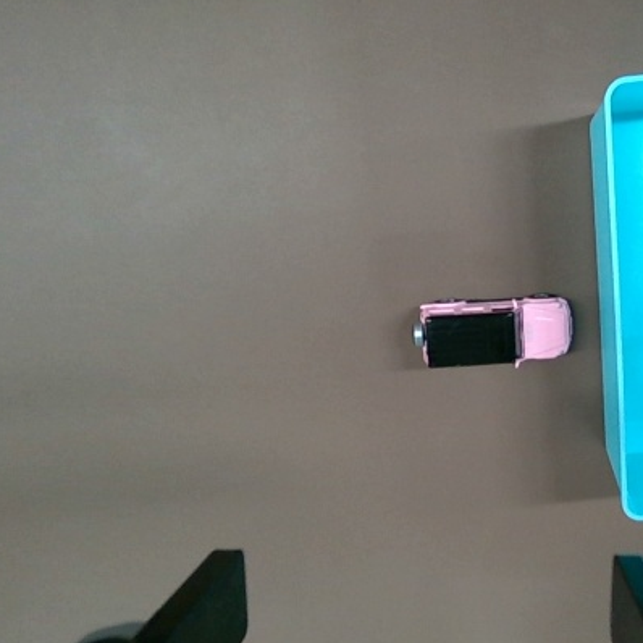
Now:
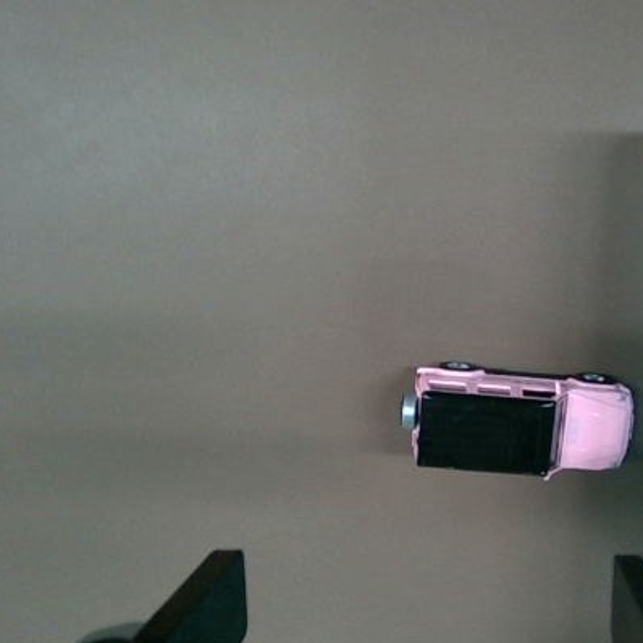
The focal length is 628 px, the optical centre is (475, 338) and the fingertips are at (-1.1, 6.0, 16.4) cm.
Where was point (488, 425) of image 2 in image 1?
[472, 334]
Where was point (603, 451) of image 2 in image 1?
[552, 343]
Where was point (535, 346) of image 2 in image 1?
[499, 280]
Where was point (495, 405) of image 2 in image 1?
[474, 320]
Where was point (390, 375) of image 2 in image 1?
[402, 314]
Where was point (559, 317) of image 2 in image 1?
[513, 257]
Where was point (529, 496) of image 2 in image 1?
[509, 384]
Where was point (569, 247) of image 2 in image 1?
[512, 209]
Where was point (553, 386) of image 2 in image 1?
[512, 304]
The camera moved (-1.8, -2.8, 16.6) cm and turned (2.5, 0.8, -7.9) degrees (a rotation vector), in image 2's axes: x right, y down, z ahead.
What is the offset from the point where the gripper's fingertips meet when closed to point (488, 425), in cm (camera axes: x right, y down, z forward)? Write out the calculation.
Match in image 1: (472, 334)
Lens distortion: small
Without the rotation = (472, 334) rotated by (-2.5, -0.8, 7.9) degrees = (462, 360)
Disparity in y = 360 - 425 = -65 px
Pixels from centre = 360 - 338 = 22 px
Depth = (focal length * move down - pixels from centre * move ahead) / disparity = (628 * (-2.8) - 22 * 16.6) / (-65) = (-1758.4 - 365.2) / (-65) = -2123.6 / (-65) = 32.7 cm
Right of the camera = (x - centre x) * depth / focal length = (488 - 475) * 32.7 / 628 = 0.7 cm
Down from the camera = (y - centre y) * depth / focal length = (425 - 338) * 32.7 / 628 = 4.5 cm
From the fingertips = (right, down, depth) - fingertips = (0.7, 4.5, 32.7) - (-1.1, 6.0, 16.4) = (1.8, -1.5, 16.3) cm
Between the fingers? no
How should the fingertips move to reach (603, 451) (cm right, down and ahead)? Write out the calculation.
Match in image 1: (552, 343)
Lens distortion: small
Without the rotation = (552, 343) rotated by (-2.5, -0.8, 7.9) degrees = (540, 380)
Disparity in y = 380 - 451 = -71 px
Pixels from centre = 380 - 338 = 42 px
Depth = (focal length * move down - pixels from centre * move ahead) / disparity = (628 * (-2.8) - 42 * 16.6) / (-71) = (-1758.4 - 697.2) / (-71) = -2455.6 / (-71) = 34.6 cm
Right of the camera = (x - centre x) * depth / focal length = (603 - 475) * 34.6 / 628 = 7.1 cm
Down from the camera = (y - centre y) * depth / focal length = (451 - 338) * 34.6 / 628 = 6.2 cm
From the fingertips = (right, down, depth) - fingertips = (7.1, 6.2, 34.6) - (-1.1, 6.0, 16.4) = (8.2, 0.2, 18.2) cm
Between the fingers? no
